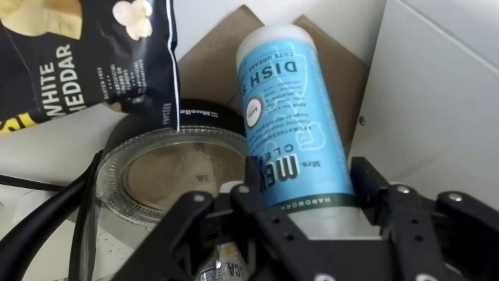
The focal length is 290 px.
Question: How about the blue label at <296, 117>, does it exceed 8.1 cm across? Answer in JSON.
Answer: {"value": false}

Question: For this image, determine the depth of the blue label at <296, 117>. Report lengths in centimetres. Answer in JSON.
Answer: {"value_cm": 15.8}

